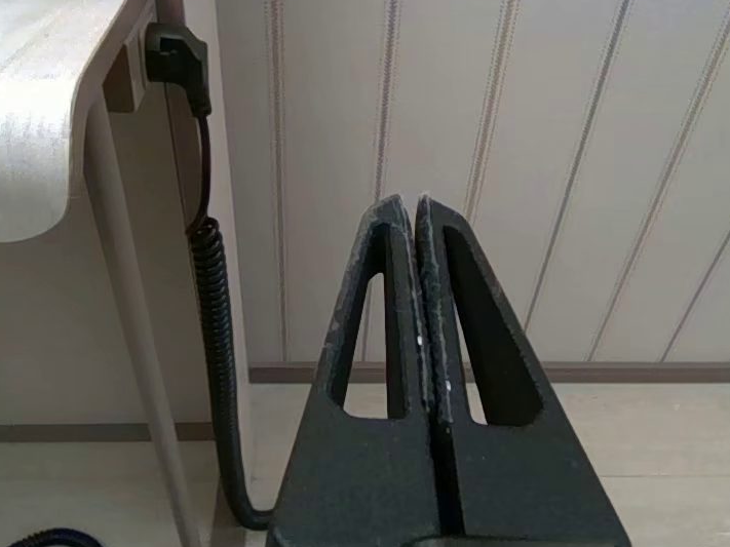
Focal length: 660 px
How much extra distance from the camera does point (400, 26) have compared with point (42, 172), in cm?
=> 48.0 centimeters
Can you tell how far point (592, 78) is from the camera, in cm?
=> 81.6 centimeters
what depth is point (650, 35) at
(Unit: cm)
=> 76.8 centimeters
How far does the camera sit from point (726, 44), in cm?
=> 77.4 centimeters
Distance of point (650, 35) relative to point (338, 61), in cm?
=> 37.2 centimeters
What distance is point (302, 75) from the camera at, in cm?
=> 80.4 centimeters
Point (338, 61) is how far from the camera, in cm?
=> 79.1 centimeters
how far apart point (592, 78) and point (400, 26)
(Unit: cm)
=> 25.4 centimeters
